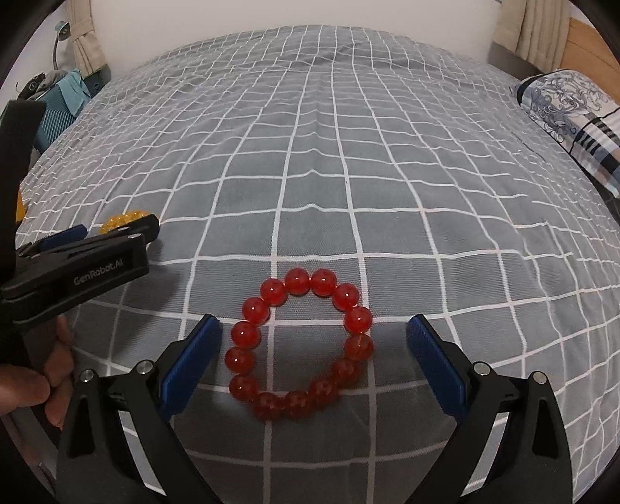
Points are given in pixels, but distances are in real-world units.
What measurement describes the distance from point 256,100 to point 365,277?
1.035ft

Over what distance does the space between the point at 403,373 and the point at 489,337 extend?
0.06 m

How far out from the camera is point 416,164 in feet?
0.64

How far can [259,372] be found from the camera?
10.0 centimetres

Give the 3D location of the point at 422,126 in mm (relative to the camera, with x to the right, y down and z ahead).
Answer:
(135, -162, 255)

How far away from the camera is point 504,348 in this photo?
0.323 feet

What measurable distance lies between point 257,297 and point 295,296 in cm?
2.0

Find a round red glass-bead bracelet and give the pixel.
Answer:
(298, 349)

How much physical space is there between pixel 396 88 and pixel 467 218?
345mm

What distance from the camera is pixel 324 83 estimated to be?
13.86 inches

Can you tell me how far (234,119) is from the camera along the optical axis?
0.26 metres

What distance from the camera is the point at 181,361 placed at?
7.0 centimetres

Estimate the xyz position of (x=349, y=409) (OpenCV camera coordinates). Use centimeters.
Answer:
(1.5, 7.1, 9.0)

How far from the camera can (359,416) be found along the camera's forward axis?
0.09 meters

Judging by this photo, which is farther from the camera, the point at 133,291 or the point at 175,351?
the point at 133,291

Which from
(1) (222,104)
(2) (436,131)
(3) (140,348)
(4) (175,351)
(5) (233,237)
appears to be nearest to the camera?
(4) (175,351)

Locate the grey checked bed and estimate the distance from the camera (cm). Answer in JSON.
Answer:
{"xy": [349, 163], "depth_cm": 19.0}

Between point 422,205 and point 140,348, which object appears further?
point 422,205

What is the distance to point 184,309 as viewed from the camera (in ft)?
0.37
